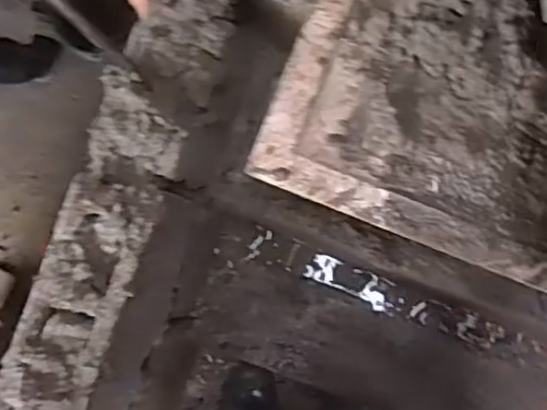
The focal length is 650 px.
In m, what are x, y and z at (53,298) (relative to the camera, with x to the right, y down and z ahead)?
(-0.229, 0.102, 0.745)

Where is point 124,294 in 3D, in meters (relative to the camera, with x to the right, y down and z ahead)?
(-0.157, 0.099, 0.746)

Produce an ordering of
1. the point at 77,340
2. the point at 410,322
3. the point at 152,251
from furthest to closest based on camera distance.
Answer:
the point at 410,322, the point at 152,251, the point at 77,340

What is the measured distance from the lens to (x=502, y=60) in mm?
685

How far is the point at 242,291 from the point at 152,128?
1.600 ft

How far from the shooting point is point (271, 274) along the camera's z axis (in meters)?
1.159

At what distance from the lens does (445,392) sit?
1.140 m

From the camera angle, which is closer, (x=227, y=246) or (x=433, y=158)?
(x=433, y=158)

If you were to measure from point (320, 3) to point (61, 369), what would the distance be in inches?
19.14

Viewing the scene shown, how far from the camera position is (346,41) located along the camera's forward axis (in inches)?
28.37

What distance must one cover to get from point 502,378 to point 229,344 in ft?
1.609

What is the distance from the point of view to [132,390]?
36.35 inches

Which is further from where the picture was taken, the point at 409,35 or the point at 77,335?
the point at 77,335

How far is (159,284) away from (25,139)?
79.38 inches

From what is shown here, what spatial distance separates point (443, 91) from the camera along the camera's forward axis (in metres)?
0.699

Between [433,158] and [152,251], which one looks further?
[152,251]

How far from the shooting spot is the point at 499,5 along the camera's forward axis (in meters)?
0.677

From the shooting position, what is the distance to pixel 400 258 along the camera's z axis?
2.986 feet

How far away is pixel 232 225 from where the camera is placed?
3.806ft

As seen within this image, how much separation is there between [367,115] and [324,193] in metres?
0.099

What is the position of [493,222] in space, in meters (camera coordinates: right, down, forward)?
(0.240, 0.019, 0.687)

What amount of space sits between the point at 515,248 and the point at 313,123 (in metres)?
0.258

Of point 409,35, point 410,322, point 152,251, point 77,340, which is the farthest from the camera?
point 410,322
